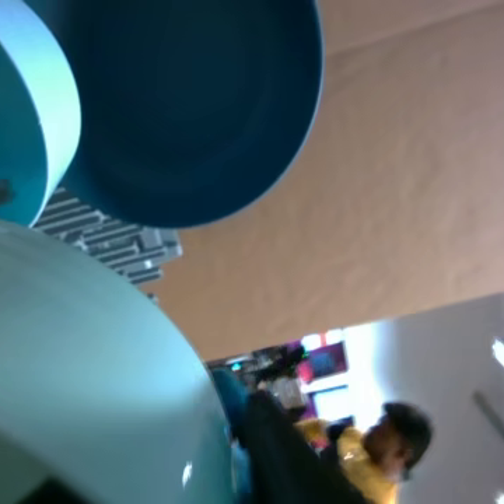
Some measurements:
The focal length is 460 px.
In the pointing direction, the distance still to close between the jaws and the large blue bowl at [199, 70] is 24.9 centimeters.
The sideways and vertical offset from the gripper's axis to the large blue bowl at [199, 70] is 0.3 centimeters right and 4.8 centimeters up.
